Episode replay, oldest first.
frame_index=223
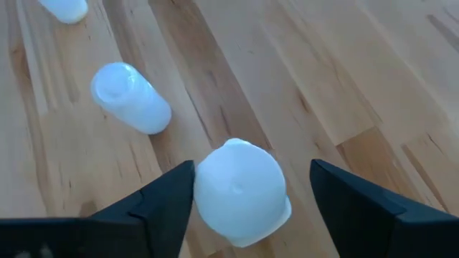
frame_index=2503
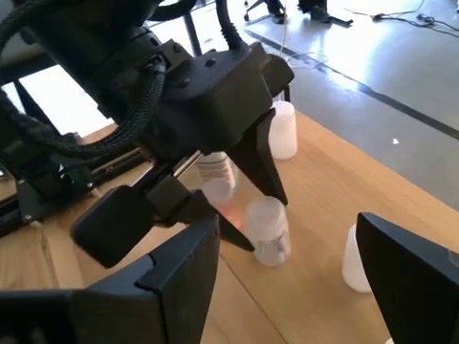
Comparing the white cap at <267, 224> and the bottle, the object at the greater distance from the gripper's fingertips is the bottle.
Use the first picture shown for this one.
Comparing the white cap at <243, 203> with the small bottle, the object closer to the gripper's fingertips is the white cap.
